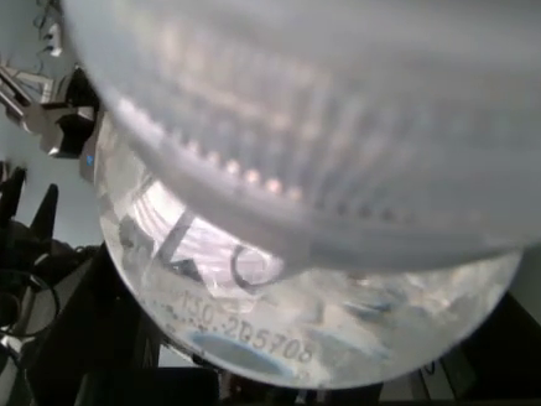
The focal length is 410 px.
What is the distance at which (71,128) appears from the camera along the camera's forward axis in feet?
5.891

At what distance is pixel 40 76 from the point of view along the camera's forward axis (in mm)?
2160

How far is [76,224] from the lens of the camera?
6.248 feet

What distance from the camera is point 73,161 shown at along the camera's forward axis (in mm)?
1927

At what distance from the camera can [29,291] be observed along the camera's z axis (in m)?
0.511

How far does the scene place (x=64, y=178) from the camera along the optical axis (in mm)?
1962
